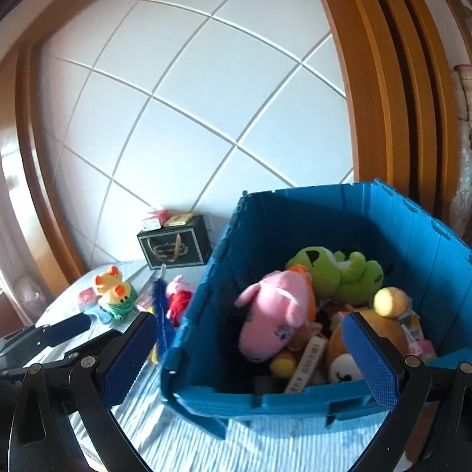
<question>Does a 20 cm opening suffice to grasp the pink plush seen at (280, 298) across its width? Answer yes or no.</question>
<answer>Yes</answer>
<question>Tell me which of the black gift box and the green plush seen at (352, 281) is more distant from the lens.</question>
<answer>The black gift box</answer>
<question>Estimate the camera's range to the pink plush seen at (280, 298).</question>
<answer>24.1 cm</answer>
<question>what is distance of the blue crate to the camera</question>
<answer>28.0 cm</answer>
